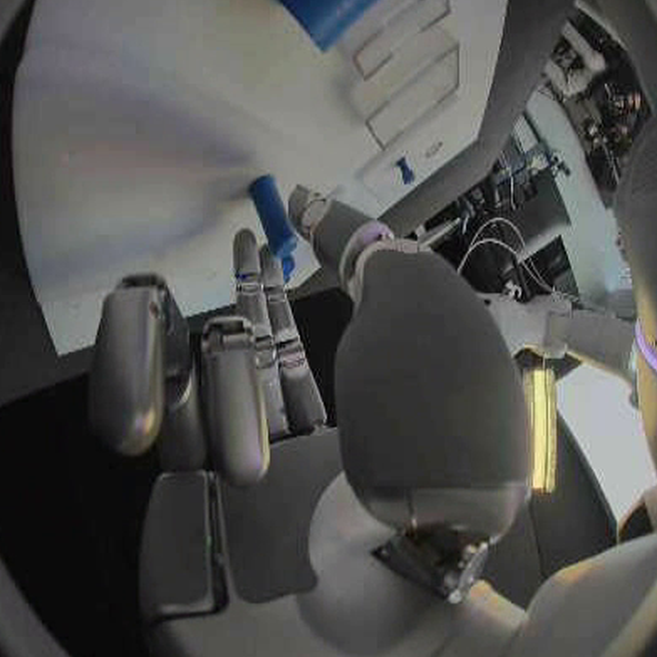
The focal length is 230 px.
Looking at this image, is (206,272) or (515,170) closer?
(206,272)

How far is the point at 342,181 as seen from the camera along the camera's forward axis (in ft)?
0.607

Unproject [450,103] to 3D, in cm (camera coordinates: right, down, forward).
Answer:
(10.8, -15.6, 14.0)

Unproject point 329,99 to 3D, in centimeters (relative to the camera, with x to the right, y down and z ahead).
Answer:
(0.0, -10.1, 9.9)

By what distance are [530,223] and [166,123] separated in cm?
179.1

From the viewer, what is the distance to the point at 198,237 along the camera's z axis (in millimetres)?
142

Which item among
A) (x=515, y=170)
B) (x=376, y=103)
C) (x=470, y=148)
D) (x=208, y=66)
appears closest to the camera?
(x=208, y=66)

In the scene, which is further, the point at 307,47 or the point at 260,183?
the point at 260,183

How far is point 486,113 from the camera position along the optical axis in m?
0.189

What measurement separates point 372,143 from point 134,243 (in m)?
0.183

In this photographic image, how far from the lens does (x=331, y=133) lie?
124mm

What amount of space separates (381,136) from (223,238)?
13.3cm

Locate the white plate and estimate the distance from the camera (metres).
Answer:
[153, 136], 0.063 metres

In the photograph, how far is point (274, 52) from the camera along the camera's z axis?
0.204ft

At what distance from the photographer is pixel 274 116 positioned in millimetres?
92

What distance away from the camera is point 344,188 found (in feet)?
0.648

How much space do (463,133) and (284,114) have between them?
0.245 metres

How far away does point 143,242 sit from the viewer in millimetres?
109
